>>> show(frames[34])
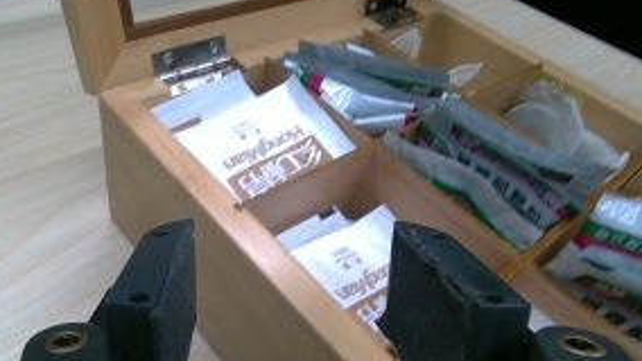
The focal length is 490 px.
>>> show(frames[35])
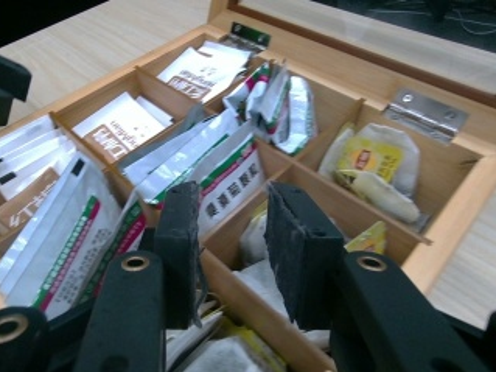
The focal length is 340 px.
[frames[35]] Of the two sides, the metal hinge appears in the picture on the right.
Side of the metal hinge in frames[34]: left.
